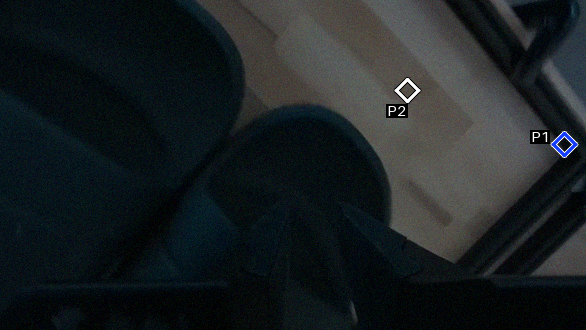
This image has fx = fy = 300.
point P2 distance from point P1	20.0 cm
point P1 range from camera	33.2 cm
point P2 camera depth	30.1 cm
